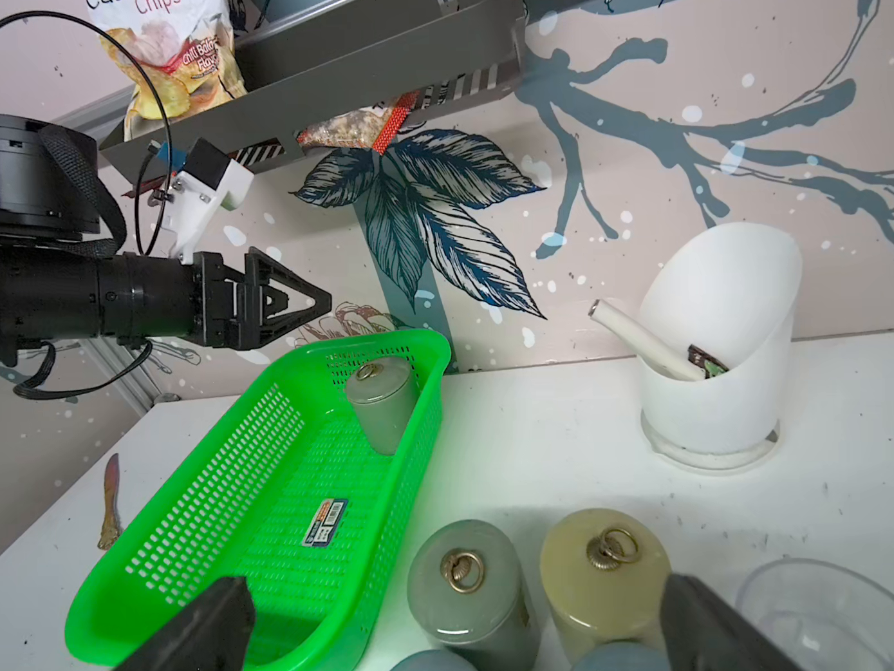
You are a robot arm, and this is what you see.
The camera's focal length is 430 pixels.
Please indicate whether the small sticker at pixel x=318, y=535 is to the left or right of the robot's gripper in the image.
Left.
Gripper fingertips to the grey-green canister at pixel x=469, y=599, straight line: at most 3 inches? Reply YES or NO.
NO.
Okay, so there's the small sticker. Is the grey-green canister farther from the camera than that, or closer?
Closer.
